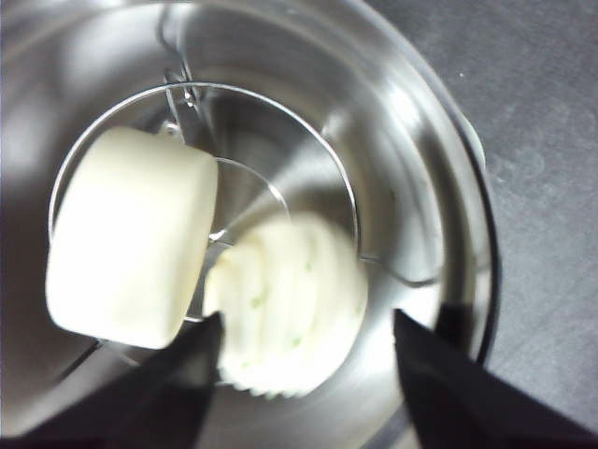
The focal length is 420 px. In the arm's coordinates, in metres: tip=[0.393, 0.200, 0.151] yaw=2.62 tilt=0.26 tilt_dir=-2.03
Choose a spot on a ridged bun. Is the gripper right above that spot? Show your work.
Ridged bun: at (291, 304)
Going straight down, the gripper lands at: (309, 324)
Gap right in the image ≈ -0.006 m
Gap up in the image ≈ 0.006 m
Image right, in the arm's axes = (cos(yaw), sin(yaw)) = (cos(2.62), sin(2.62)) = (-0.867, 0.498)
Image up, in the arm's axes = (-sin(yaw), cos(yaw)) = (-0.498, -0.867)
Move = gap right × image right + gap up × image up = -0.006 × (-0.867, 0.498) + 0.006 × (-0.498, -0.867) = (0.002, -0.008) m
Target = tip + move = (0.393, 0.200) + (0.002, -0.008) = (0.395, 0.192) m
Length of the move = √(0.002² + (-0.008)²) = 0.008 m
Lined up (within 0.02 m)? 0.008 < 0.02, so yes
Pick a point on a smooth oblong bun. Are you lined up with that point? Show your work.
Smooth oblong bun: at (125, 248)
Going straight down, the gripper lands at: (309, 324)
Gap right in the image ≈ -0.049 m
Gap up in the image ≈ 0.024 m
Image right, in the arm's axes = (cos(yaw), sin(yaw)) = (cos(2.62), sin(2.62)) = (-0.867, 0.498)
Image up, in the arm's axes = (-sin(yaw), cos(yaw)) = (-0.498, -0.867)
Move = gap right × image right + gap up × image up = -0.049 × (-0.867, 0.498) + 0.024 × (-0.498, -0.867) = (0.031, -0.045) m
Target = tip + move = (0.393, 0.200) + (0.031, -0.045) = (0.424, 0.155) m
Length of the move = √(0.031² + (-0.045)²) = 0.055 m
Lined up (within 0.02 m)? 0.055 ≥ 0.02, so no
